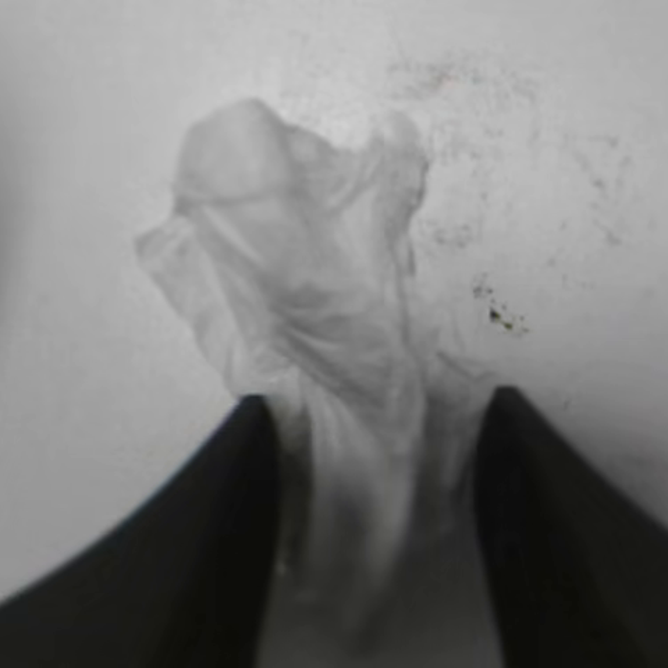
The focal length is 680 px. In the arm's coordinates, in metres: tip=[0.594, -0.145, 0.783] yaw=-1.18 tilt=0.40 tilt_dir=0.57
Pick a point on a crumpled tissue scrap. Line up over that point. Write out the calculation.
Crumpled tissue scrap: pixel (309, 347)
Going straight down, the gripper lands at: (380, 452)
Error right in the image: about -0.010 m
Error up in the image: about 0.020 m
Image right, in the arm's axes = (cos(yaw), sin(yaw)) = (cos(-1.18), sin(-1.18)) = (0.381, -0.925)
Image up, in the arm's axes = (-sin(yaw), cos(yaw)) = (0.925, 0.381)
Move = error right * image right + error up * image up = -0.010 * (0.381, -0.925) + 0.020 * (0.925, 0.381) = (0.015, 0.017) m
Target = tip + move = (0.594, -0.145) + (0.015, 0.017) = (0.609, -0.128) m
Distance to move = sqrt(0.015^2 + 0.017^2) = 0.023 m
Lined up already (within 0.02 m)? 0.023 >= 0.02, so no
